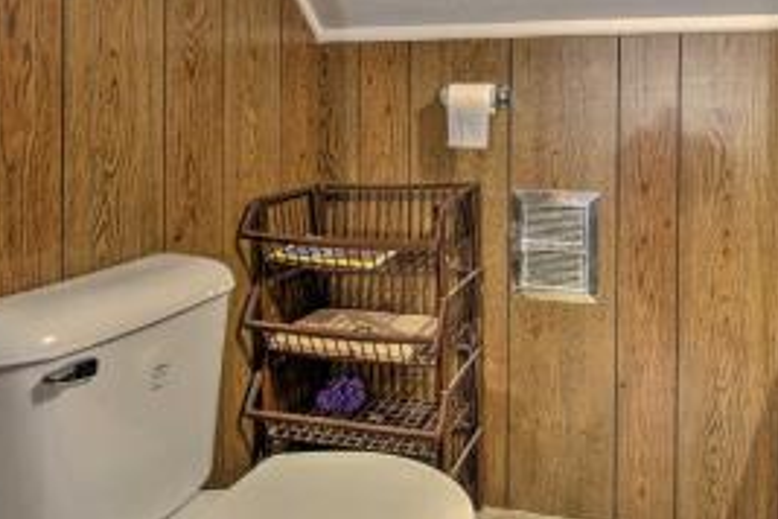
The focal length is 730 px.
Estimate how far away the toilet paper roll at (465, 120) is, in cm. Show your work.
Edge pixels: (468, 82), (468, 150)
Physical size ≈ 16.2 cm
Size in pixels = 150 - 82 = 68 px
Depth = focal length × physical size / size in pixels = 730 × 16.2 / 68 = 173.9 cm
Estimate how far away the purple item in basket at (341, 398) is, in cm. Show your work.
Edge pixels: (315, 395), (368, 395)
Physical size ≈ 12.6 cm
Size in pixels = 368 - 315 = 53 px
Depth = focal length × physical size / size in pixels = 730 × 12.6 / 53 = 173.5 cm
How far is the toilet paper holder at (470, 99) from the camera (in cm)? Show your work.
Edge pixels: (439, 96), (510, 98)
Physical size ≈ 17.4 cm
Size in pixels = √((510 - 439)² + (98 - 96)²) = 71 px
Depth = focal length × physical size / size in pixels = 730 × 17.4 / 71 = 178.9 cm
